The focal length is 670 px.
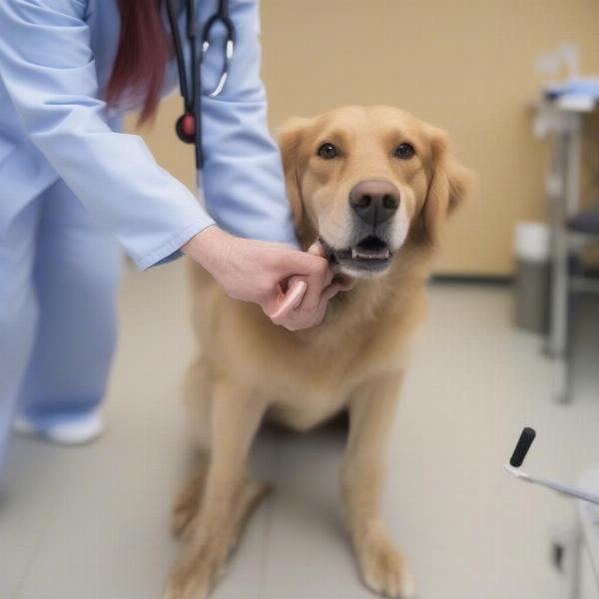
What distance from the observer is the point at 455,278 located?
2621 mm

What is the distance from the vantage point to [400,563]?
3.76 feet

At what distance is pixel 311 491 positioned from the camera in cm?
139

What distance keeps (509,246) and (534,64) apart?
0.67 m

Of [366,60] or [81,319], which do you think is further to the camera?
[366,60]

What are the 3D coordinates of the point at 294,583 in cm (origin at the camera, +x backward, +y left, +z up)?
(-114, 1, -49)

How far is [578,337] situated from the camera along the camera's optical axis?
2.21m

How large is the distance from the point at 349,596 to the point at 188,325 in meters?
1.21

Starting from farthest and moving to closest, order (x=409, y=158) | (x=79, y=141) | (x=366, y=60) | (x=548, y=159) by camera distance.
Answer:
(x=548, y=159), (x=366, y=60), (x=409, y=158), (x=79, y=141)

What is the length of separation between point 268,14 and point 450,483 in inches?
48.6

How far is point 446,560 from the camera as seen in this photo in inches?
47.3

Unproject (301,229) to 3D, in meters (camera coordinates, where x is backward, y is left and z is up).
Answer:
(-1.06, 0.00, 0.11)

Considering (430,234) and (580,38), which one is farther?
(580,38)

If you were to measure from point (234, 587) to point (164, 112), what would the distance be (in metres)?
0.95

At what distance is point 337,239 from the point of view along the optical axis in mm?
927

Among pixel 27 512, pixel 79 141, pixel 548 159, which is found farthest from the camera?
pixel 548 159

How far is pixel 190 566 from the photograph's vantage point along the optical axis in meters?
1.12

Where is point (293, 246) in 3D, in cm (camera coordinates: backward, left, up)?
(-99, 1, 8)

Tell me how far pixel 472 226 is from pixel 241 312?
1.70 metres

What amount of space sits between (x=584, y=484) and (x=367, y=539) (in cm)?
42

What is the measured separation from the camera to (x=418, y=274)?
112cm

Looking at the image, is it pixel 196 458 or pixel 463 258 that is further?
pixel 463 258

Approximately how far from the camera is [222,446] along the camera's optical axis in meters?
1.14
